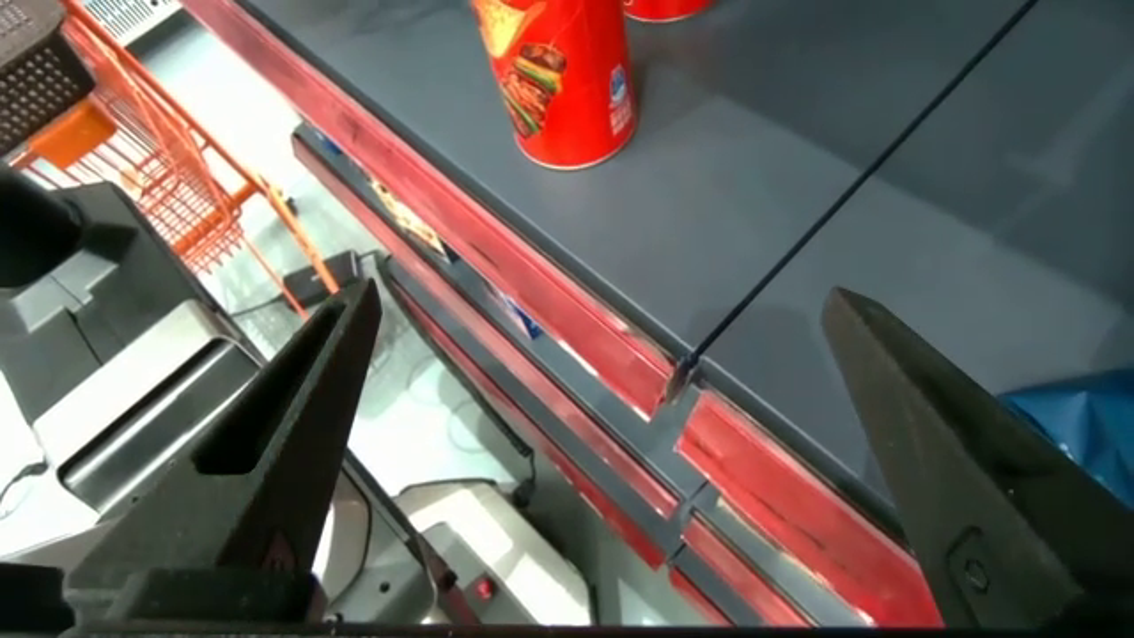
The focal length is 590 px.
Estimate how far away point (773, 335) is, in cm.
24.3
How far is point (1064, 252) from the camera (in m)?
0.240
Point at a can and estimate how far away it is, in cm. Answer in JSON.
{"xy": [557, 46], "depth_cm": 23.1}
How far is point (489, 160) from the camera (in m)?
0.319
